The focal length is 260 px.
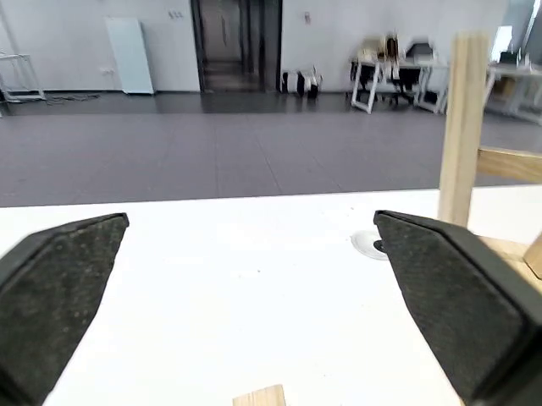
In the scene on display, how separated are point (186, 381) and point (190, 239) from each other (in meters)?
0.18

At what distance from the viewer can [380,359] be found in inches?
8.56

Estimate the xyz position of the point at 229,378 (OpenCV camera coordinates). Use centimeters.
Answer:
(-3.3, 12.9, 20.2)

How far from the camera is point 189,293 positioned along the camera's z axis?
0.27 m

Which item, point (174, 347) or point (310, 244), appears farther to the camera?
point (310, 244)

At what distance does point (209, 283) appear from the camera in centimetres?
28.6

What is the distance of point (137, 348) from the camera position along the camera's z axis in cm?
22.3

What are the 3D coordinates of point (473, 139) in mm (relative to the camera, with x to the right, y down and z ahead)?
(193, -71, 244)

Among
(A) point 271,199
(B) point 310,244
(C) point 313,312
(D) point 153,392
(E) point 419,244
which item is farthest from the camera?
(A) point 271,199

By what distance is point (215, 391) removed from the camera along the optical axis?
7.64 inches

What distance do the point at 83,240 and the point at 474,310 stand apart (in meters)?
0.10

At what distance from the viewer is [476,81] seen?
0.739ft

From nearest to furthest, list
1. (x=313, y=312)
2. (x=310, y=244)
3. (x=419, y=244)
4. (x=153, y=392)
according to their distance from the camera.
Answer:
(x=419, y=244), (x=153, y=392), (x=313, y=312), (x=310, y=244)

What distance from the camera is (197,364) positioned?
8.36 inches

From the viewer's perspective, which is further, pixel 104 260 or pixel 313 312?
pixel 313 312

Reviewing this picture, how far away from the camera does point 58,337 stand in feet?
0.21

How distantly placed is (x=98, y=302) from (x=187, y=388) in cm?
15.5

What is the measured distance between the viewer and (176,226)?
0.38m

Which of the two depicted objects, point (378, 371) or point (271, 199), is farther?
point (271, 199)

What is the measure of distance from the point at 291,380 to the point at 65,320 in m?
0.18

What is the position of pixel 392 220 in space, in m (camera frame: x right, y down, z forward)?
(0.041, 0.002, 0.086)

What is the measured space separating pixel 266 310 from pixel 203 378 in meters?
0.08

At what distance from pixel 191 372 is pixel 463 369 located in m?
0.21
